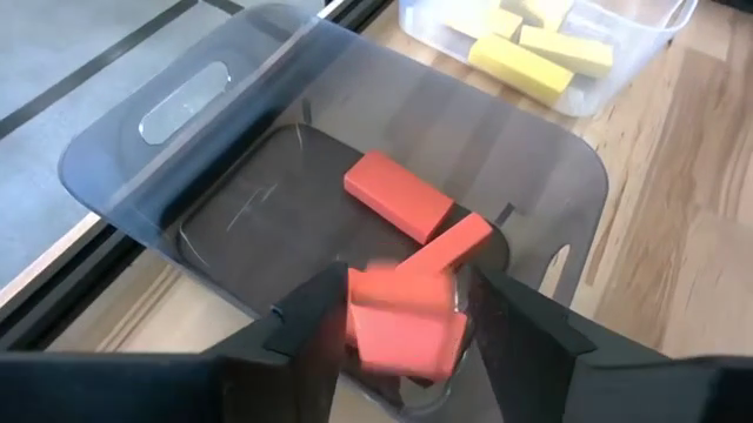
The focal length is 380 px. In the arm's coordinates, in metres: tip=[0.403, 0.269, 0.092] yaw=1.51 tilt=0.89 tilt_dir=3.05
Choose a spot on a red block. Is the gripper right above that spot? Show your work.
Red block: pixel (388, 188)
Where the gripper would land: (393, 351)
Offset right in the image ≈ -0.001 m
Offset up in the image ≈ 0.089 m
Image right, in the arm's axes = (cos(yaw), sin(yaw)) = (cos(1.51), sin(1.51)) = (0.061, 0.998)
Image up, in the arm's axes = (-sin(yaw), cos(yaw)) = (-0.998, 0.061)
Move = offset right * image right + offset up * image up = -0.001 * (0.061, 0.998) + 0.089 * (-0.998, 0.061) = (-0.089, 0.004) m
Target = tip + move = (0.403, 0.269) + (-0.089, 0.004) = (0.314, 0.273) m
Distance to move = sqrt((-0.089)^2 + 0.004^2) = 0.089 m
Lined up (within 0.02 m)? 0.089 >= 0.02, so no
